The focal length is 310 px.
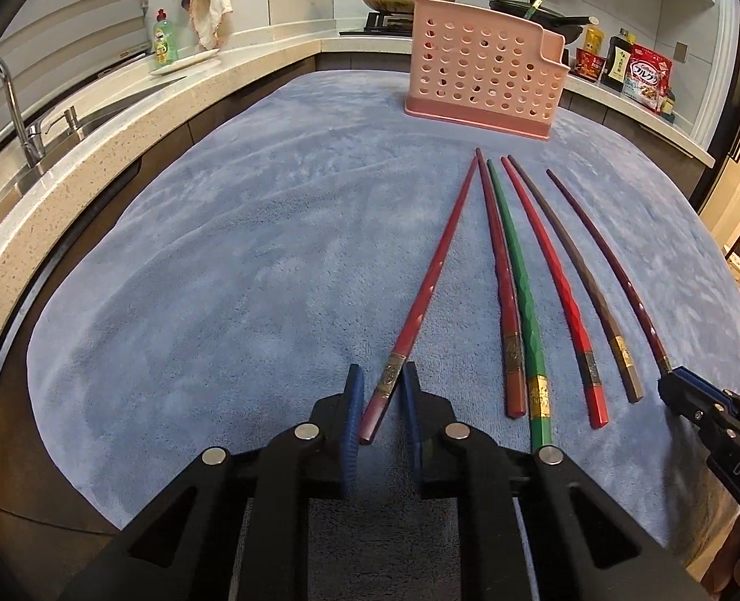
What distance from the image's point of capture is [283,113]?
0.305m

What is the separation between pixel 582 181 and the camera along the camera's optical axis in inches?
9.51

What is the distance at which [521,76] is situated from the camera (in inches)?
9.38

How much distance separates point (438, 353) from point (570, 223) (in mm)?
161

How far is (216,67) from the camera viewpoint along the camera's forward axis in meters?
0.361

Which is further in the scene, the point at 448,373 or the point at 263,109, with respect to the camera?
the point at 263,109

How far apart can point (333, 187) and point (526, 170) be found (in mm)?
178

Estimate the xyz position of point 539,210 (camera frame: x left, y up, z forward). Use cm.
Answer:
(-12.9, 6.8, 20.2)

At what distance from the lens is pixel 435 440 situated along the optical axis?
3.06 inches

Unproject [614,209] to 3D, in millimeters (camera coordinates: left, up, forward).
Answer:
(-235, 87, 218)

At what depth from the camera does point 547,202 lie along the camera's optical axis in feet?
0.689

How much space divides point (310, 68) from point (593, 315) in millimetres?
784

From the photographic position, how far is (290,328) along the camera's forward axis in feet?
0.455

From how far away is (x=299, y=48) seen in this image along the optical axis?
0.487m

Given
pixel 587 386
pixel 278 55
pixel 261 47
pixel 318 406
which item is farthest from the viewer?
pixel 261 47

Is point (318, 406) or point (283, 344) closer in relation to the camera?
point (318, 406)

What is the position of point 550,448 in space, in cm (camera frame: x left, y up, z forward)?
(-4.8, -4.0, 6.5)

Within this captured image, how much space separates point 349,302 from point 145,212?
0.191 m

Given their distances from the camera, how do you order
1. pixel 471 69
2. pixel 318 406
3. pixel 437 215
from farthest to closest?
pixel 471 69
pixel 437 215
pixel 318 406

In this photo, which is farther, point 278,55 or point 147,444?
point 278,55

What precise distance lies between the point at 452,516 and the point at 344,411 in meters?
0.060

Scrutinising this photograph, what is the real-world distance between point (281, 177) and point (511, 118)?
269 mm

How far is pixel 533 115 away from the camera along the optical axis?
27.6 cm
